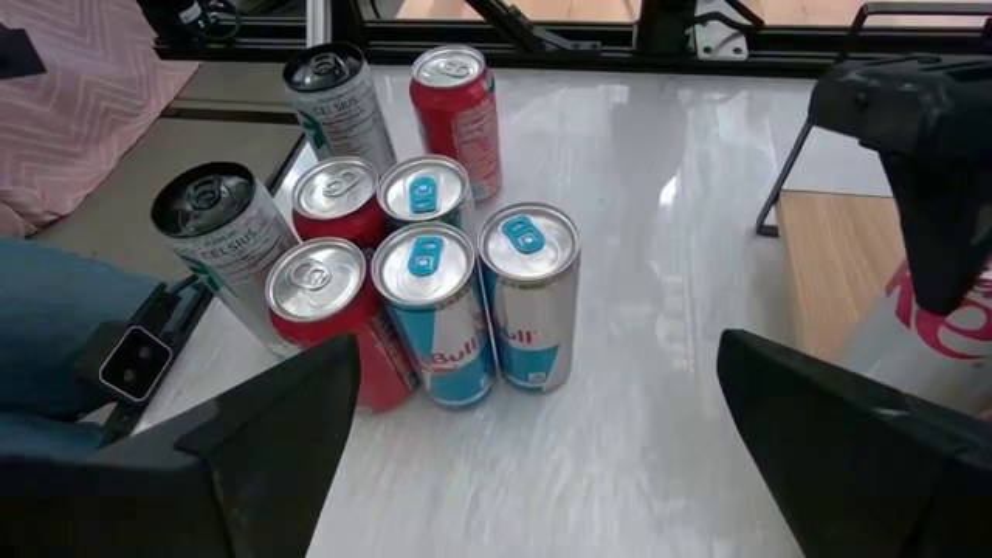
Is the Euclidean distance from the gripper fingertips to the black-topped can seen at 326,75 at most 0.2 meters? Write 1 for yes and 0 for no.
0
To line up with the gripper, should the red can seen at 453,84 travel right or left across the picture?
right
